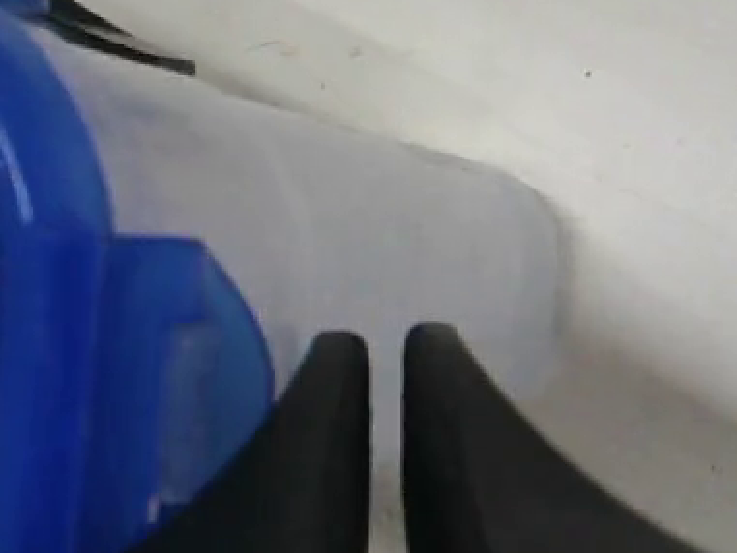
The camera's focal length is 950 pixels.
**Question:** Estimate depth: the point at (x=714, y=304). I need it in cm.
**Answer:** Close to 23.1 centimetres.

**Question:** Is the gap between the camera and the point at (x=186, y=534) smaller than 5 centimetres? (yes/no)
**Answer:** No

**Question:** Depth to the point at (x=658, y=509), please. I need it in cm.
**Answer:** Estimated at 23.5 centimetres.

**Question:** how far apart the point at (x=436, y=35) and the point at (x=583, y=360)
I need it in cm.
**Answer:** Best guess: 9.6 centimetres.

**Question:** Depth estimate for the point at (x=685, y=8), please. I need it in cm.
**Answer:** Around 23.6 centimetres.

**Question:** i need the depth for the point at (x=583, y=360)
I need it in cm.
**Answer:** About 24.2 centimetres from the camera.

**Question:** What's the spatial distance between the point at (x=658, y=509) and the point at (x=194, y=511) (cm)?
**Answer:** Around 18.2 centimetres, point to point.

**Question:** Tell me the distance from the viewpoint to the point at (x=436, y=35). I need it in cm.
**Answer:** I'd say 26.0 centimetres.

